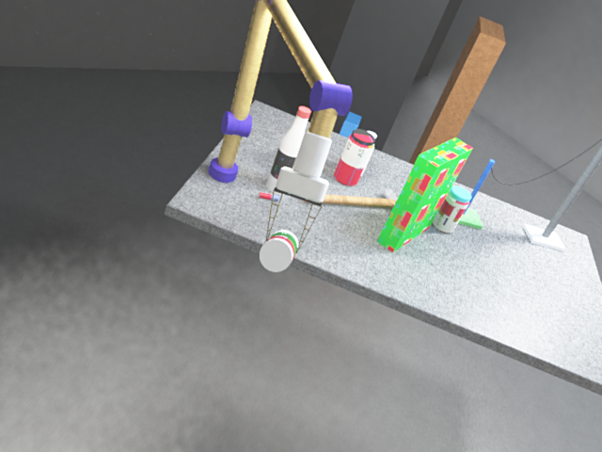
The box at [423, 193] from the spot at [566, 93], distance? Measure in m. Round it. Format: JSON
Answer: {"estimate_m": 3.6}
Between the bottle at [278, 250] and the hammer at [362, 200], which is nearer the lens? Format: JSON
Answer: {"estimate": "bottle"}
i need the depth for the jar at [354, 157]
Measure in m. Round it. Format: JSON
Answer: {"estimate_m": 1.7}
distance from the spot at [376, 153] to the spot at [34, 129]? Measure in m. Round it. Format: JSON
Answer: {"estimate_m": 1.8}
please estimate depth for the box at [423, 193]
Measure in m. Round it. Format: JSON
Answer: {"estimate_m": 1.5}
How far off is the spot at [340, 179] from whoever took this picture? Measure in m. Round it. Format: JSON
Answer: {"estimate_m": 1.8}
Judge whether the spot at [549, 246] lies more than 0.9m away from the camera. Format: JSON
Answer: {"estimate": true}
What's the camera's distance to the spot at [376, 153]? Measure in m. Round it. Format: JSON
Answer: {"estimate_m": 2.0}
